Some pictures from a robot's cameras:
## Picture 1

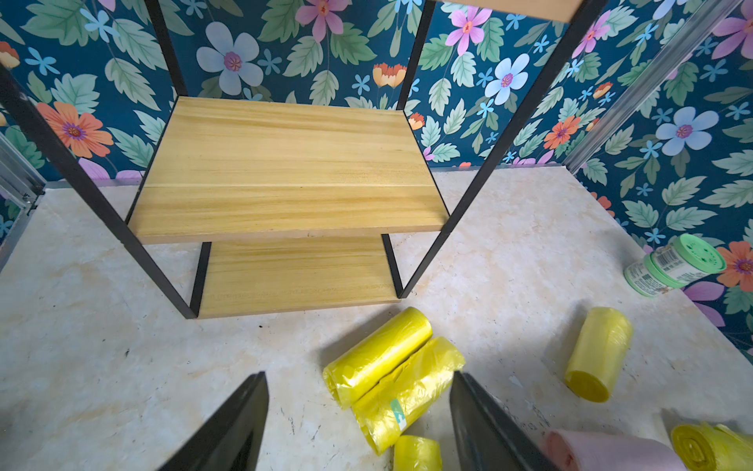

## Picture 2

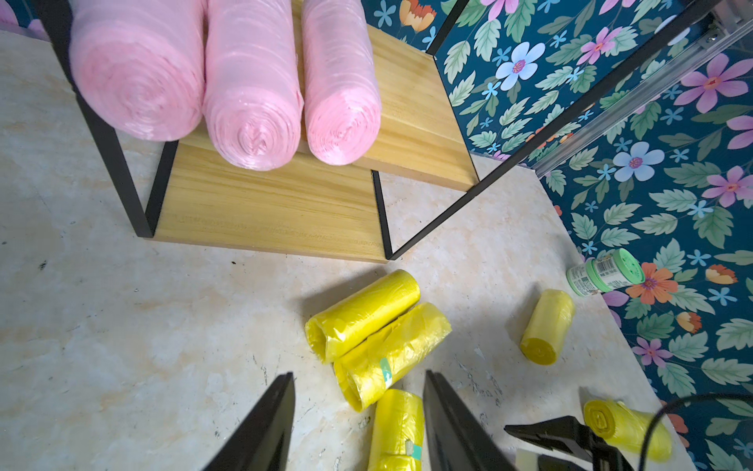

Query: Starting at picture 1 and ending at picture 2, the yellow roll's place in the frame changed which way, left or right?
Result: left
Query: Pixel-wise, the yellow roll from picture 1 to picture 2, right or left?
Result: left
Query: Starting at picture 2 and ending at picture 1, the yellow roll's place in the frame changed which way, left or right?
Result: right
